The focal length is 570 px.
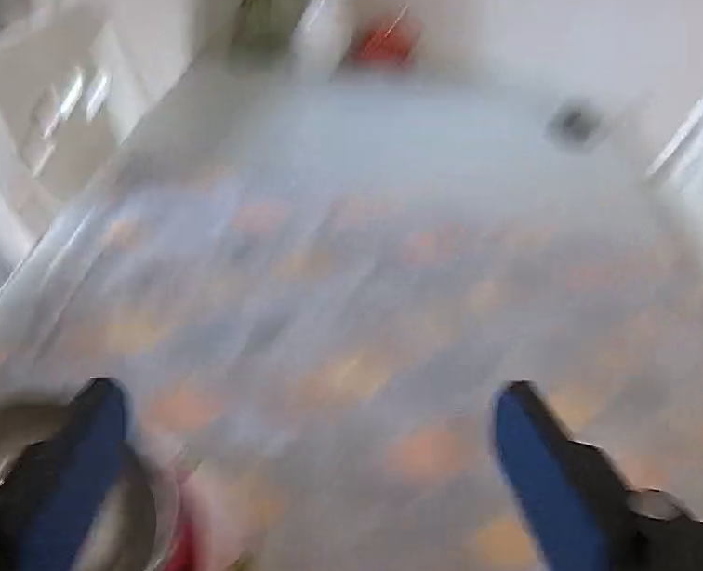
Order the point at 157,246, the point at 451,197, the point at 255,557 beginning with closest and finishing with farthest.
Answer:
the point at 255,557
the point at 157,246
the point at 451,197

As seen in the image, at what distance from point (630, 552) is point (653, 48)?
3.801ft

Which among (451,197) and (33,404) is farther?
(451,197)

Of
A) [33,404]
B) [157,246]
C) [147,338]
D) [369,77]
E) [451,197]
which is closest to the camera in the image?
[33,404]

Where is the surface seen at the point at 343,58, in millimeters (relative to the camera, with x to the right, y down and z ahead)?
(-10, -405, 971)

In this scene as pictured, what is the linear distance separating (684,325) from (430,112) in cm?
51.5

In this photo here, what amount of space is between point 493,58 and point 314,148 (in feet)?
1.614

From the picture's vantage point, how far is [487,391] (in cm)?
48.3

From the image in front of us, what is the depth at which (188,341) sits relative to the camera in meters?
0.473

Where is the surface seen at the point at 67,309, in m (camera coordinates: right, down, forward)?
(-0.256, 0.025, 0.475)

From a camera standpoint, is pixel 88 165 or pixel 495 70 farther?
pixel 495 70

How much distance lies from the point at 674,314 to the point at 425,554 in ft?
1.400

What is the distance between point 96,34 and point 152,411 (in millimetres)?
605

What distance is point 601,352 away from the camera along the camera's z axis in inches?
21.12

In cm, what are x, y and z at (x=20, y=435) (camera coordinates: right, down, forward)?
(-16.4, 7.9, 24.9)

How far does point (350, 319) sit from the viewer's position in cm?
52.4

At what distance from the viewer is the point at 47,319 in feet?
1.515

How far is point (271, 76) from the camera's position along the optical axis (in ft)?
3.007

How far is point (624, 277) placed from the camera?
0.638 metres

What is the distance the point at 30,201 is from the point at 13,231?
0.151ft

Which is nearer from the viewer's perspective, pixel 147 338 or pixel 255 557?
pixel 255 557

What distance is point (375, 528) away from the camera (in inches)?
14.86

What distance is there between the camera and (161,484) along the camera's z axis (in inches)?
10.12
